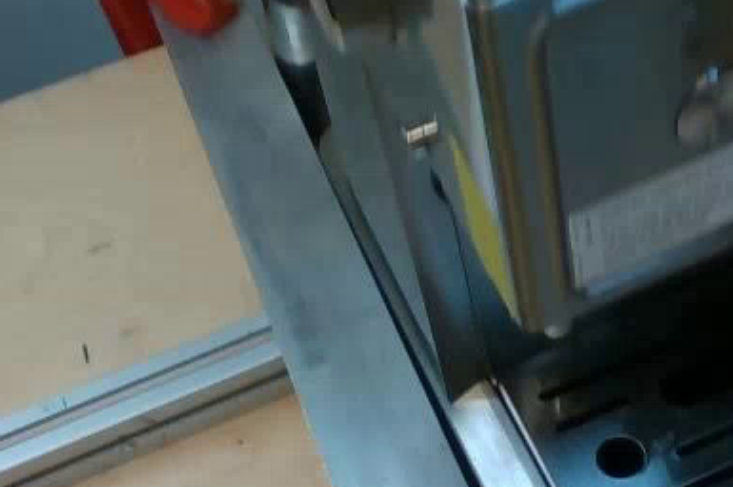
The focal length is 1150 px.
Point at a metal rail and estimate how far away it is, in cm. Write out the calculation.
Location: (65, 428)
Opposite edges: (53, 402), (84, 475)
Apparent size = sqrt((84 - 53)^2 + (475 - 402)^2) = 79 px
True size ≈ 3.6 cm
Distance from the camera = focal length * true size / apparent size = 1150 * 3.6 / 79 = 52.4 cm
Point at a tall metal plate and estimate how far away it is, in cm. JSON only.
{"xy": [351, 390], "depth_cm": 48.5}
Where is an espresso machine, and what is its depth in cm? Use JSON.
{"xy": [693, 124], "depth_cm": 24.0}
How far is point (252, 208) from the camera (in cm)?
55.2
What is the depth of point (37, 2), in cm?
75.3
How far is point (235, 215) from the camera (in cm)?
55.1
